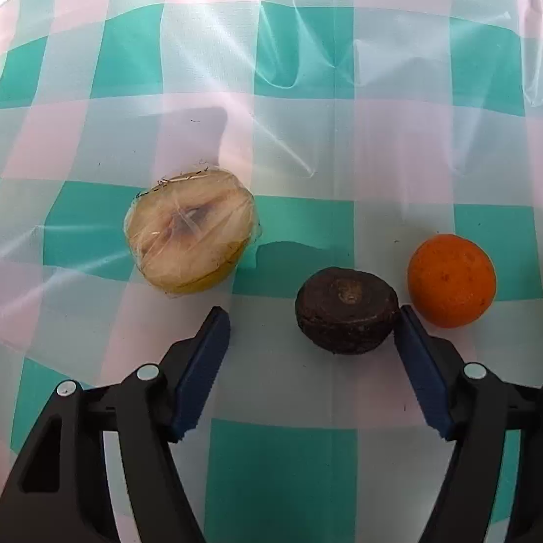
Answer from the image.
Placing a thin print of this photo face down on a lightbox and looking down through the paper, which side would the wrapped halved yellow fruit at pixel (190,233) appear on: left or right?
right
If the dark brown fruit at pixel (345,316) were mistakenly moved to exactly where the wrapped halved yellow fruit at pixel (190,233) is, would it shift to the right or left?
left
